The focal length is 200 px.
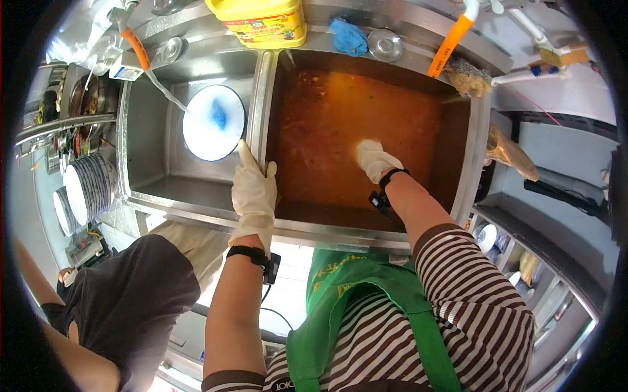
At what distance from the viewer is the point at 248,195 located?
1.408ft

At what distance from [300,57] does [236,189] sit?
0.427 meters

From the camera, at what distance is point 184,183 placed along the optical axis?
695 mm

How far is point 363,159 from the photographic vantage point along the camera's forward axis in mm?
574

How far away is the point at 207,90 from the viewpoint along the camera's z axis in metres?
0.520

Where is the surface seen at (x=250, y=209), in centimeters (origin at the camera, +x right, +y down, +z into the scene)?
(-14.7, 2.9, 42.1)

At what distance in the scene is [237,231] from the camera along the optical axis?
385mm

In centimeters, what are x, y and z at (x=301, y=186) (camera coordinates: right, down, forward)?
(-4.8, -2.9, 58.3)

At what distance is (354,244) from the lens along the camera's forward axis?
1.608 feet

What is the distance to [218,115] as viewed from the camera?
21.59 inches

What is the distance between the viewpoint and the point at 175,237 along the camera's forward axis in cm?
45.1

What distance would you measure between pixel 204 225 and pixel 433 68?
0.627 metres

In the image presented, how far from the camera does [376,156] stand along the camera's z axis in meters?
0.549

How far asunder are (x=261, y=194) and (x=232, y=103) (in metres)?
0.343

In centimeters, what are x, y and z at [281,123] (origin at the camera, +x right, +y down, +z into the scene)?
(-10.9, -21.5, 56.0)
